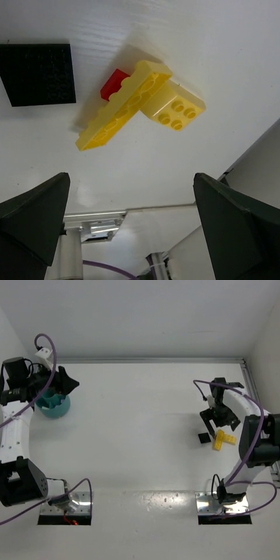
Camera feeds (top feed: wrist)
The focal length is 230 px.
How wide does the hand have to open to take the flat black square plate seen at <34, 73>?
About 4.7cm.
